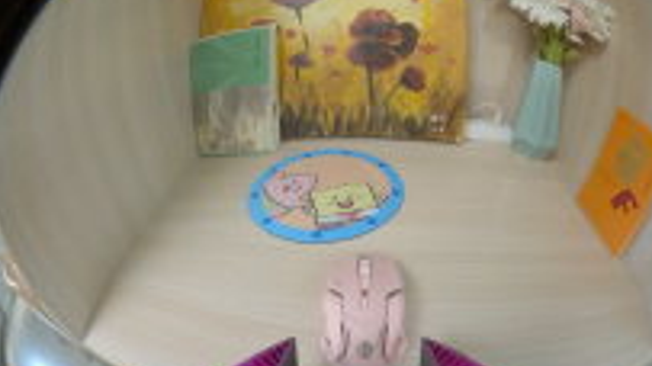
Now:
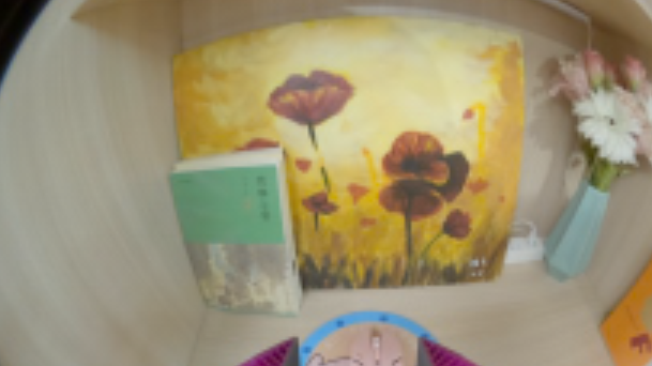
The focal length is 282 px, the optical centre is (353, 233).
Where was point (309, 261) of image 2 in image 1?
[289, 110]
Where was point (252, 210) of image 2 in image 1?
[247, 59]
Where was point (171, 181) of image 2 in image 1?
[192, 49]
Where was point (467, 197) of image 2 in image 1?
[419, 56]
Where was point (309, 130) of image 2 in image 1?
[297, 11]
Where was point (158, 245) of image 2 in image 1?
[172, 86]
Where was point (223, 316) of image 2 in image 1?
[210, 160]
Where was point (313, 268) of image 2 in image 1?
[291, 115]
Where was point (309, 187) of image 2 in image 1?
[293, 49]
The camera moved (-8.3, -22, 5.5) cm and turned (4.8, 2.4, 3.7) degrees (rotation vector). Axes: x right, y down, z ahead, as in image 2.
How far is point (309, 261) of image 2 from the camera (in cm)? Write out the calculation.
In image 1: (289, 110)
Lens distortion: too large to triangulate
Estimated depth ≈ 42.7 cm
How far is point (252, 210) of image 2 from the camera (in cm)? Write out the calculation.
In image 1: (247, 59)
Lens distortion: too large to triangulate
Estimated depth ≈ 34.5 cm
